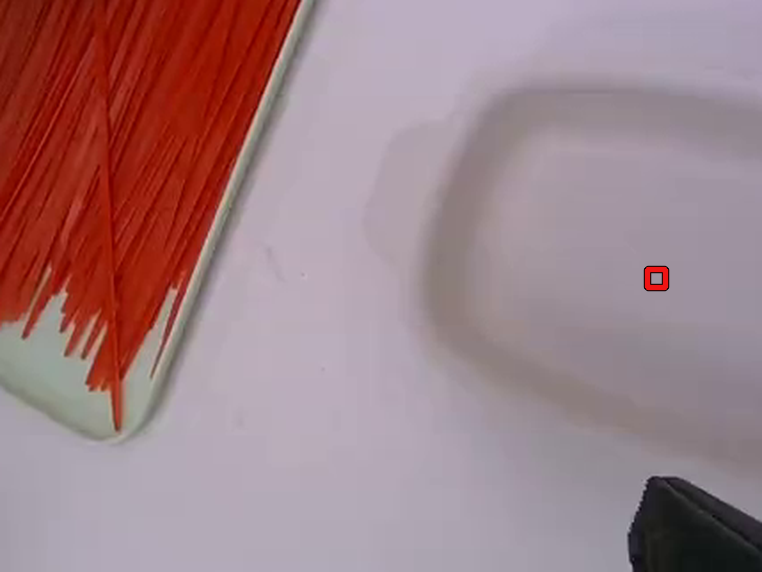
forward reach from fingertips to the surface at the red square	19.3 centimetres
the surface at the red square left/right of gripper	Right
